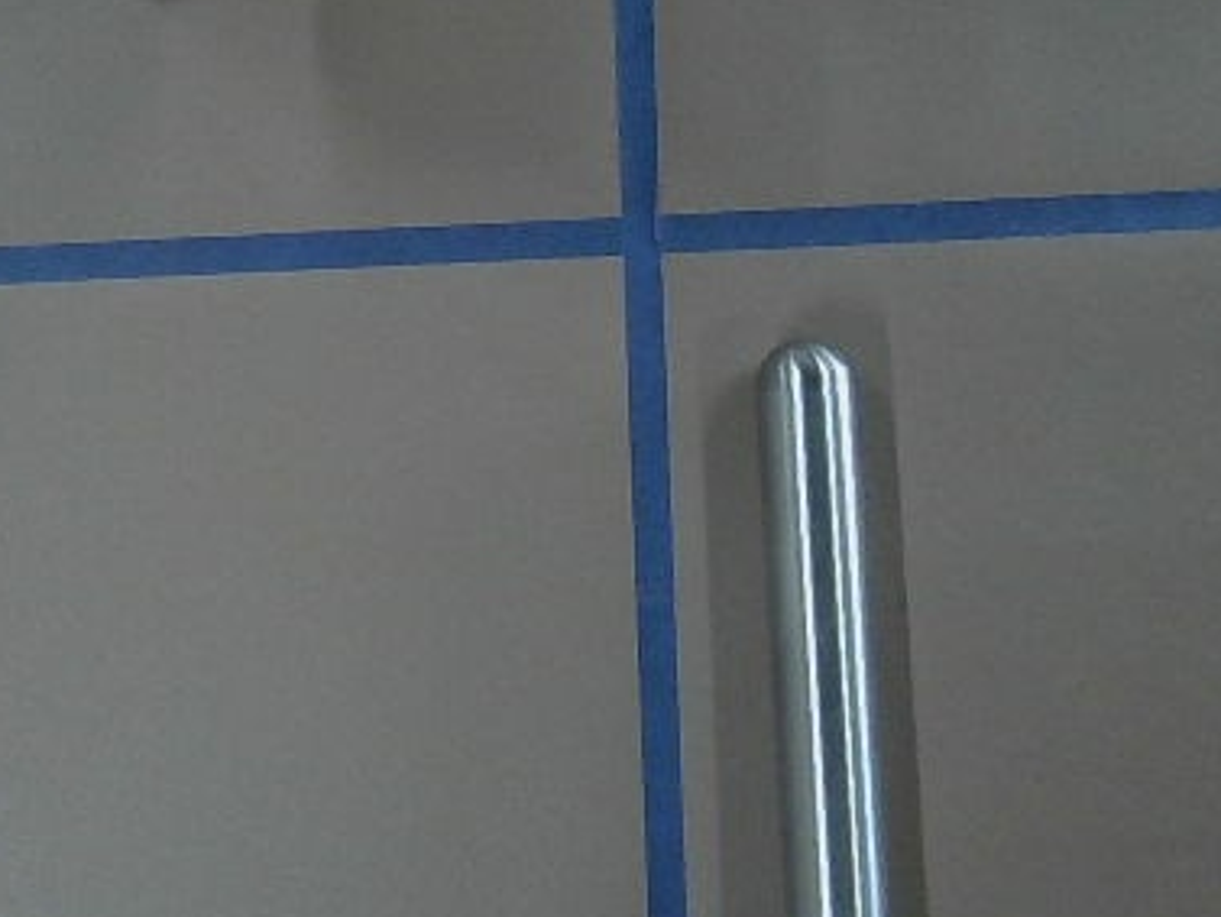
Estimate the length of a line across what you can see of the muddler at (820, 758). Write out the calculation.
True span ≈ 2.5 cm
Edges: (780, 760), (884, 757)
Span in the image = √((884 - 780)² + (760 - 757)²) = 104 px
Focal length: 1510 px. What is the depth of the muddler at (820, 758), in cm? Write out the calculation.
Depth = focal length × true span / span in the image = 1510 × 2.5 / 104 = 36.3 cm
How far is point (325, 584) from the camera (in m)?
0.390
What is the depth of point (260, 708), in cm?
39.2
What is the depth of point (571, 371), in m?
0.385
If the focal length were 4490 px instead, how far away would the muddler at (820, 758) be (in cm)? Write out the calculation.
Depth = focal length × true span / span in the image = 4490 × 2.5 / 104 = 107.9 cm
